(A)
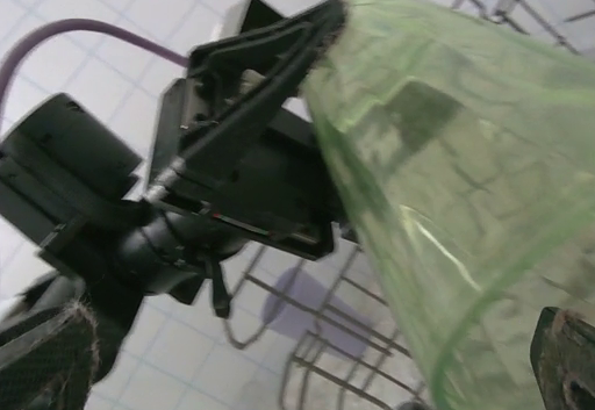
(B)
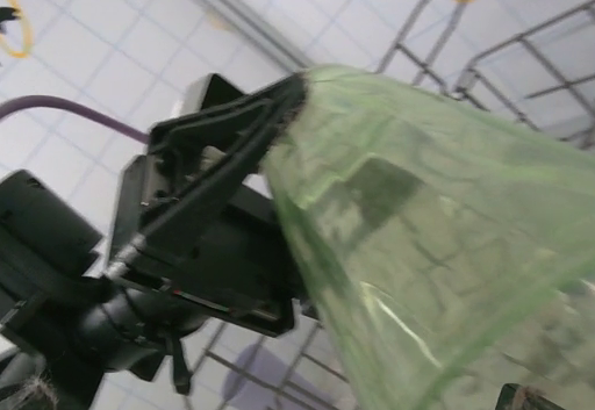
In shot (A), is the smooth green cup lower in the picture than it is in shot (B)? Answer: no
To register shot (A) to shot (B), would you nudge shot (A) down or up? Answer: down
